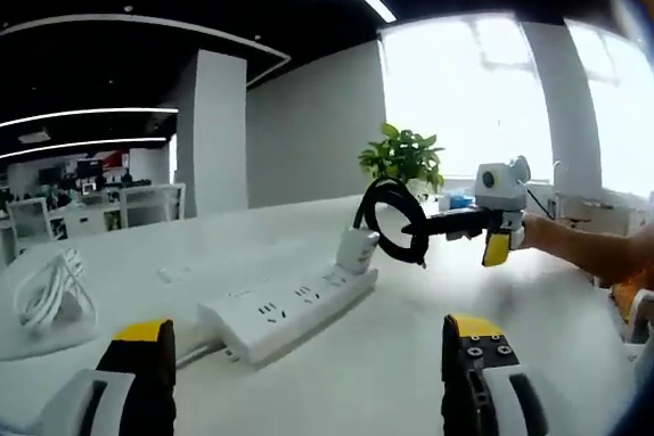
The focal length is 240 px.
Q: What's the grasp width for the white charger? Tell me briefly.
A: About 39 mm across.
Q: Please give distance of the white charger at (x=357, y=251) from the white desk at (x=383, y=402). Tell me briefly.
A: About 174 mm apart.
